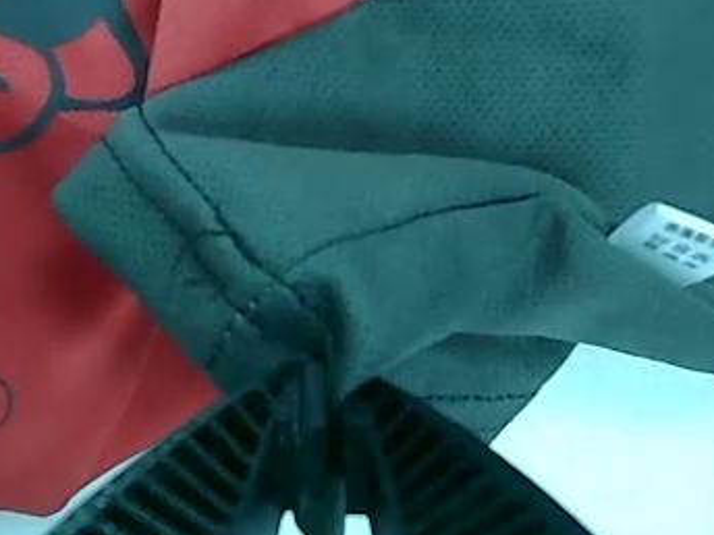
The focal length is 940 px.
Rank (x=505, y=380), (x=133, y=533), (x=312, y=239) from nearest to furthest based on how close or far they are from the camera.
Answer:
1. (x=133, y=533)
2. (x=312, y=239)
3. (x=505, y=380)

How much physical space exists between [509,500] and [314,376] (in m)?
0.040

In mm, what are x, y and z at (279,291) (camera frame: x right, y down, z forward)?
(-11, 4, 138)

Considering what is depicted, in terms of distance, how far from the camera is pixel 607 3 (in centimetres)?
14.8

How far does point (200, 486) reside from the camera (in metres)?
0.106

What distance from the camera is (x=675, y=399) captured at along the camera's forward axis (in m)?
0.187

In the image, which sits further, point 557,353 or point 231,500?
point 557,353

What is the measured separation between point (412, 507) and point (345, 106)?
72 millimetres

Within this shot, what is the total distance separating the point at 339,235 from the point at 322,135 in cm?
2.1

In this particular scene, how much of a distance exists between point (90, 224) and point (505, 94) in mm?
69

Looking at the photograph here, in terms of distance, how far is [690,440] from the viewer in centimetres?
18.7

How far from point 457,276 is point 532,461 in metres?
0.065

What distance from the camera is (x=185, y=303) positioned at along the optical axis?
145 mm

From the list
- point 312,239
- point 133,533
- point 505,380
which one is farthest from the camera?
point 505,380

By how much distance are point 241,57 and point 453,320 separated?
56 millimetres

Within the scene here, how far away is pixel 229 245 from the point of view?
0.139 metres

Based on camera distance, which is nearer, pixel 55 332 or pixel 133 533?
pixel 133 533

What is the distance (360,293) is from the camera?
0.455ft

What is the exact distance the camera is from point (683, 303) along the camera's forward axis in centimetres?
15.8

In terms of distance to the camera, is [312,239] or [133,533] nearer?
[133,533]

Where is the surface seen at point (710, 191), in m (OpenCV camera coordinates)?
(0.061, -0.013, 0.161)

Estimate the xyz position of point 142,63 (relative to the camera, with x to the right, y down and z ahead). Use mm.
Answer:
(-39, -38, 173)

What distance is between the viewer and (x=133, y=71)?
0.173 meters
